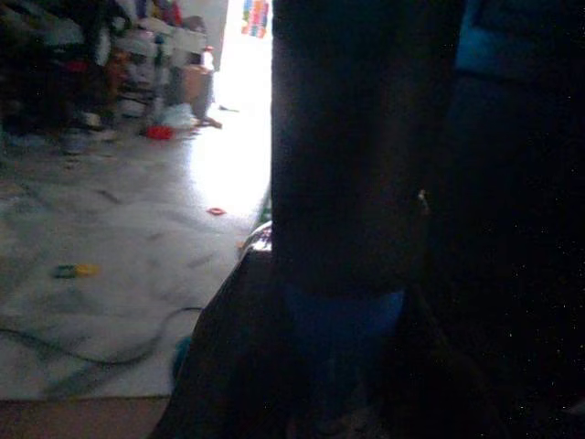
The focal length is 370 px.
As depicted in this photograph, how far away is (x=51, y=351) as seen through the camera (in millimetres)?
1026

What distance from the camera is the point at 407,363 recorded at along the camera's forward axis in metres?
0.07

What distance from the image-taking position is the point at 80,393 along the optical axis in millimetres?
938

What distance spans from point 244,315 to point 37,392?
114.4cm

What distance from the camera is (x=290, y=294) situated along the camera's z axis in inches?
2.47

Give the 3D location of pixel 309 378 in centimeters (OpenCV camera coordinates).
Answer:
(0.3, 2.9, 6.5)

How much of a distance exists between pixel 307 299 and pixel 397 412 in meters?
0.03

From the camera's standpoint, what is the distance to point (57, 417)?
881mm

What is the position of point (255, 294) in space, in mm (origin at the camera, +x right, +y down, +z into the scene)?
(-7, 14, 67)

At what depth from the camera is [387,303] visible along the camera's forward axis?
61 millimetres

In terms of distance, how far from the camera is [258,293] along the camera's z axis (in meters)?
0.07

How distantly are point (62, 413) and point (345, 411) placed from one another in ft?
3.59

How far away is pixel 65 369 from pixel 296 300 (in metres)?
1.18

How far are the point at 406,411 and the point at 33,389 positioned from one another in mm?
1165

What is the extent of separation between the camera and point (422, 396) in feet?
0.21

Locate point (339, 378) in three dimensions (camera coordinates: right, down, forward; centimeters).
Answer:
(0.8, 2.9, 6.5)

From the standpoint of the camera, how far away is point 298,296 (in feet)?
0.20
